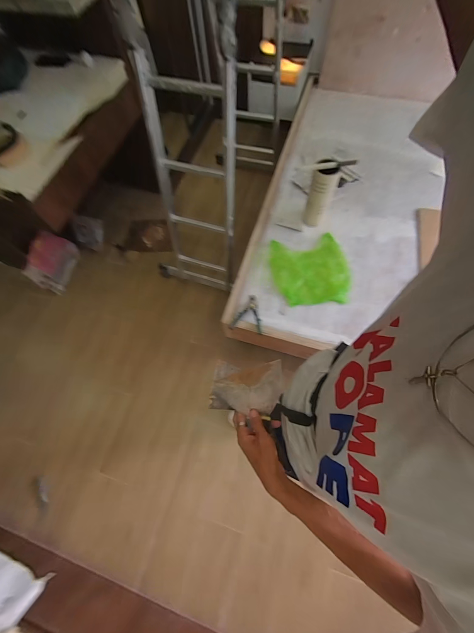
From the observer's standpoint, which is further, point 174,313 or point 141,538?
point 174,313

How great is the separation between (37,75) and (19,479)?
202.4cm

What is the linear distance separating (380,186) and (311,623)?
2228 mm

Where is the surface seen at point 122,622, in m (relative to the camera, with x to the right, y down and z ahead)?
(-0.428, 1.147, 0.908)

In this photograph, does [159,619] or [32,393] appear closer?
[159,619]

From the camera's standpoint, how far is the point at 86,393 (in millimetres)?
1452

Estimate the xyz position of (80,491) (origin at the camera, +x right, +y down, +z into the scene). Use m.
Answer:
(-0.787, 0.882, 1.247)

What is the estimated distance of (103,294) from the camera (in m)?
1.691

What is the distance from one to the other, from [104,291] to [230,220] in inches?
39.82

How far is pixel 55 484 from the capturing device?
1.274 m

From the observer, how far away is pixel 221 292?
1621 millimetres

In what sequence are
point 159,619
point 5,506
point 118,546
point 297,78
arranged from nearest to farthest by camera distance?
point 159,619
point 118,546
point 5,506
point 297,78

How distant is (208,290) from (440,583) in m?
1.539

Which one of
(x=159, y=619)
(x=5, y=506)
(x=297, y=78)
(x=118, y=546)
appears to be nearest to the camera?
(x=159, y=619)

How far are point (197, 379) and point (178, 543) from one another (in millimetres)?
746

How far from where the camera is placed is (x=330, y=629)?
0.958m

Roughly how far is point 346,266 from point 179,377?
44.24 inches

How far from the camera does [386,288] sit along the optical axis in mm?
1242

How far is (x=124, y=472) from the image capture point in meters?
1.259

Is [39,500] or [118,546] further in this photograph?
[39,500]

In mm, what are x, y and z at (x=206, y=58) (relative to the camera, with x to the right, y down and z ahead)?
(-200, -1714, 1743)

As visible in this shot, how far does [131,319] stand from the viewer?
160.5 cm

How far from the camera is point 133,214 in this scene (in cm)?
188.9
